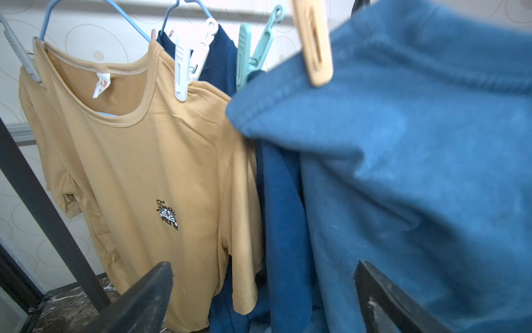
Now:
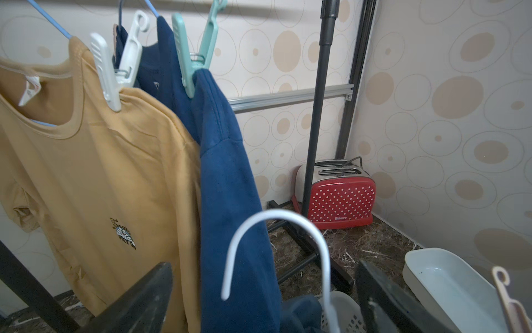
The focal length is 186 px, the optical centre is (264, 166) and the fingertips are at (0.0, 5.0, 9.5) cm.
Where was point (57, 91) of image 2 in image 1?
[123, 86]
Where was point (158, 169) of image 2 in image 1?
[211, 154]
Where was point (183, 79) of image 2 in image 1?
[237, 79]
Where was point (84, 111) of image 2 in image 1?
[152, 102]
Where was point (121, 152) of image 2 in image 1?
[180, 138]
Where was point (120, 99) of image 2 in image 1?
[188, 91]
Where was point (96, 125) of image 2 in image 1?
[161, 113]
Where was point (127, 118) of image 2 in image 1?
[191, 107]
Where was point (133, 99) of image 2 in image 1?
[200, 90]
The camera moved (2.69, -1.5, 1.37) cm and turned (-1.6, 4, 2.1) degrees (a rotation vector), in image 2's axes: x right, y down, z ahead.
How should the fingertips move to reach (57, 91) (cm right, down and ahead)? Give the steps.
Match in image 1: (123, 86)
Lens distortion: small
Corrected for the turn = (123, 86) rotated by (1.6, -4, -2.1) degrees = (96, 81)
Disparity in x = 96 - 57 = 39 px
Pixels from centre = 96 - 264 = -168 px
Depth = (focal length · move right - pixels from centre · move ahead) / disparity = (186 · 2.69 - (-168) · 1.37) / 39 = (500.34 - (-230.16)) / 39 = 730.5 / 39 = 18.7 cm
Right of the camera ≈ -20.9 cm
Down from the camera ≈ -7.1 cm
From the fingertips = (right, down, depth) - fingertips = (-20.9, -7.1, 18.7) - (0.0, 5.0, 9.5) = (-20.9, -12.1, 9.2) cm
Between the fingers? no
